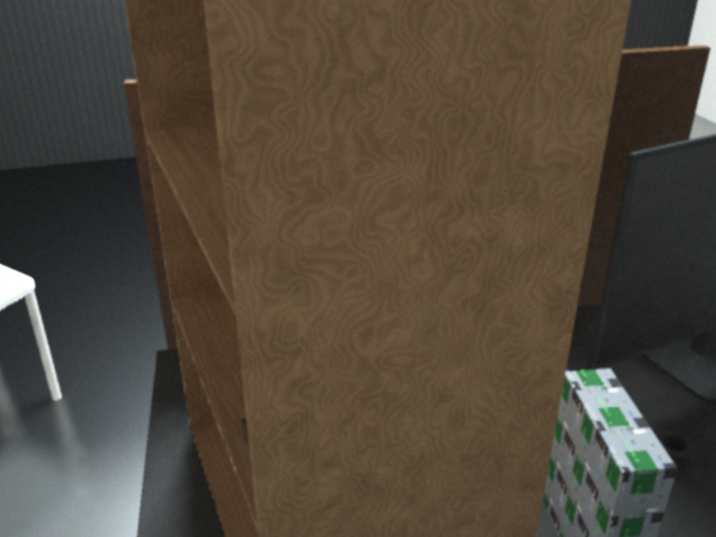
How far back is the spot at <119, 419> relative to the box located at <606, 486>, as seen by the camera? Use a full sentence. Relative to the camera, the spot at <119, 419> is deeper than the box located at <606, 486> by 1.51 metres.
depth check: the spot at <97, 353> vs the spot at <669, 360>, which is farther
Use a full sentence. From the camera's viewpoint, the farther of the spot at <97, 353> and the spot at <669, 360> is the spot at <97, 353>.
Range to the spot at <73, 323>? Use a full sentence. The estimated depth of the spot at <73, 323> from the camera is 2.76 metres.
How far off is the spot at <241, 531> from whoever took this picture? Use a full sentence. The depth of the spot at <241, 531> is 0.95 metres.
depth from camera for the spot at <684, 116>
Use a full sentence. The distance between the lens and the spot at <684, 116> is 1.47 metres.
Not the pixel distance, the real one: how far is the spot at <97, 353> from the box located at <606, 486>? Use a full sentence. The estimated distance from the box located at <606, 486> to the spot at <97, 353> is 2.18 metres.
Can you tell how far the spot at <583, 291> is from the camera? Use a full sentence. The range from the camera to the spot at <583, 291> is 1.66 metres.
